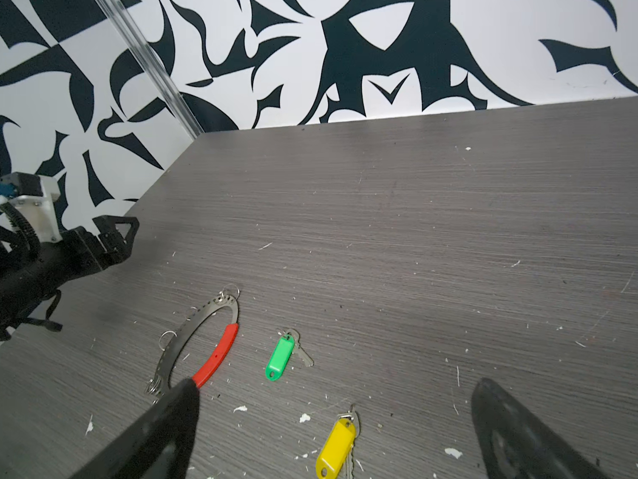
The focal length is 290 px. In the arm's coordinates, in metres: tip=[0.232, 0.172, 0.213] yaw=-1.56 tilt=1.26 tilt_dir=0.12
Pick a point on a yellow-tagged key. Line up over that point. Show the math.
Yellow-tagged key: pixel (337, 446)
Where the gripper would land: (415, 473)
Offset right in the picture ≈ -0.065 m
Offset up in the picture ≈ 0.020 m
Picture right, in the arm's axes = (cos(yaw), sin(yaw)) = (cos(-1.56), sin(-1.56)) = (0.011, -1.000)
Picture up, in the arm's axes = (-sin(yaw), cos(yaw)) = (1.000, 0.011)
Move = offset right · picture right + offset up · picture up = -0.065 · (0.011, -1.000) + 0.020 · (1.000, 0.011) = (0.019, 0.065) m
Goal = tip + move = (0.232, 0.172) + (0.019, 0.065) = (0.251, 0.237) m
Distance to move = √(0.019² + 0.065²) = 0.068 m
Already lined up (within 0.02 m)? 0.068 ≥ 0.02, so no
